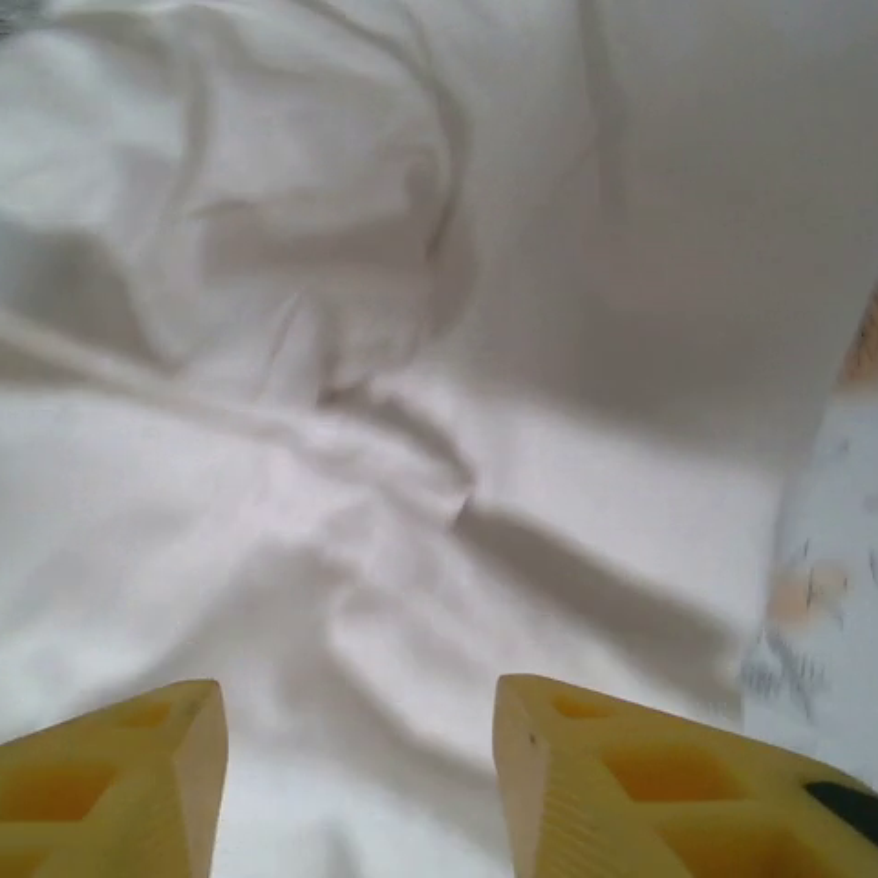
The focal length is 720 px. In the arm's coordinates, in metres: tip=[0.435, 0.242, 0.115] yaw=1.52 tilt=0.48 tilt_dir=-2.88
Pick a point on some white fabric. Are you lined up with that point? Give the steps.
White fabric: pixel (416, 394)
Going straight down, the gripper lands at: (415, 581)
Error right in the image ≈ 0.002 m
Error up in the image ≈ 0.049 m
Image right, in the arm's axes = (cos(yaw), sin(yaw)) = (cos(1.52), sin(1.52)) = (0.051, 0.999)
Image up, in the arm's axes = (-sin(yaw), cos(yaw)) = (-0.999, 0.051)
Move = error right × image right + error up × image up = 0.002 × (0.051, 0.999) + 0.049 × (-0.999, 0.051) = (-0.049, 0.004) m
Goal = tip + move = (0.435, 0.242) + (-0.049, 0.004) = (0.386, 0.246) m
Distance to move = √((-0.049)² + 0.004²) = 0.049 m
Lined up (within 0.02 m)? 0.049 ≥ 0.02, so no
